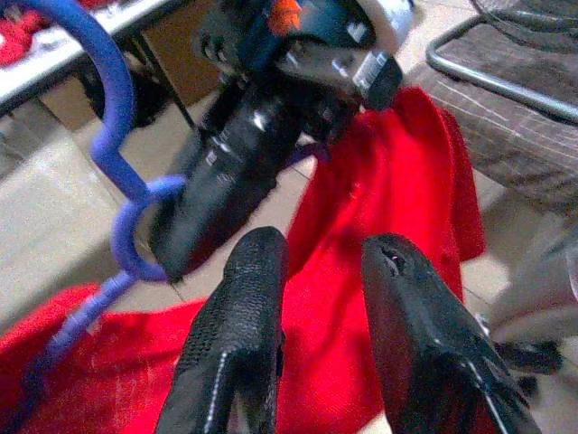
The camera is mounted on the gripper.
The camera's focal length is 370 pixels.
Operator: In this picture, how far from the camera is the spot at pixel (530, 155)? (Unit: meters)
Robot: approx. 0.602 m
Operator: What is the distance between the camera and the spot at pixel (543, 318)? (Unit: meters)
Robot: approx. 0.417 m
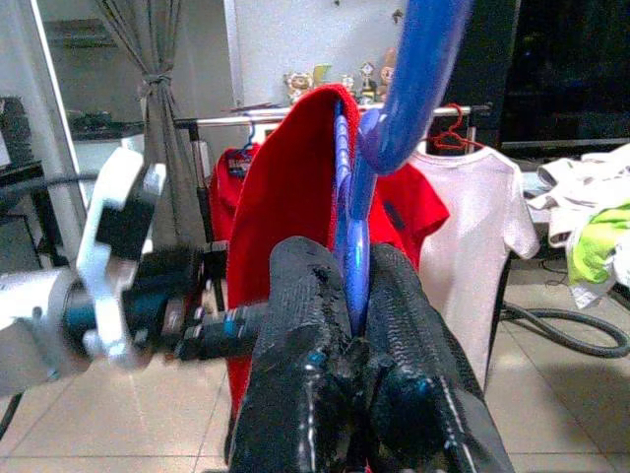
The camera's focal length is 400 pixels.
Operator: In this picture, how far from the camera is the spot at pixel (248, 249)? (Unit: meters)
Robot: approx. 0.239 m
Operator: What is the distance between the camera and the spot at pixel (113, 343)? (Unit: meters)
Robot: approx. 0.193 m
